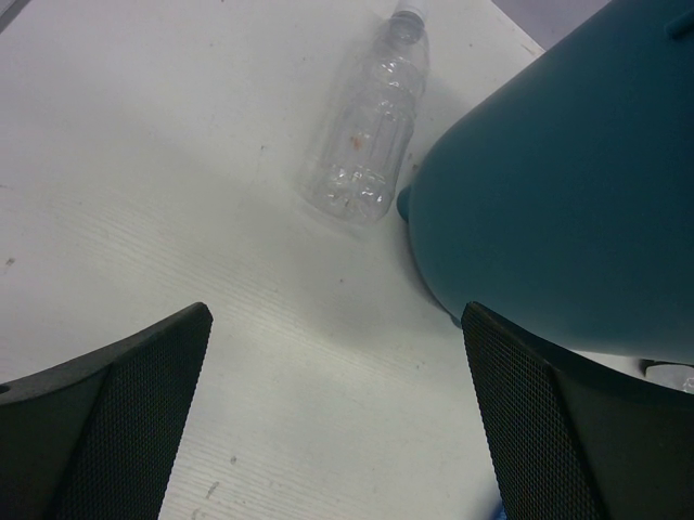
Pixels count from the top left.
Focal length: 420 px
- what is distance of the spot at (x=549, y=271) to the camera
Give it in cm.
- 22.9 centimeters
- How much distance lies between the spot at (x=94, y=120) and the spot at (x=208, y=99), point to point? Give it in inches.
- 3.2 inches
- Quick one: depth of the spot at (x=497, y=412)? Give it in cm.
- 10.8 centimeters
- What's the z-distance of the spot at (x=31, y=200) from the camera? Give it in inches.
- 10.5 inches
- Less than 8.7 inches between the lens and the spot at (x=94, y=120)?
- no
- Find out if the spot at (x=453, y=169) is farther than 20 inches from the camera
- no
